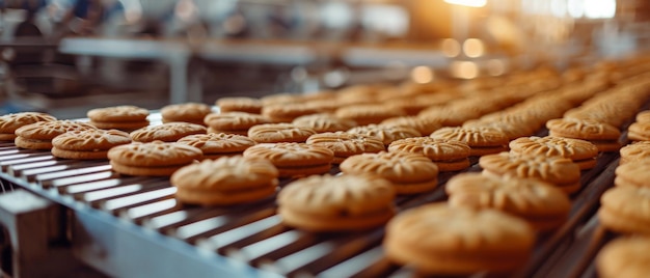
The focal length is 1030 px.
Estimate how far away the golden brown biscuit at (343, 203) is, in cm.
51.3
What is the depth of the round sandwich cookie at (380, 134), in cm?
70.8
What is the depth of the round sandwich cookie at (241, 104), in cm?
86.3
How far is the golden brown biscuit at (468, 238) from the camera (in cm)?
46.6
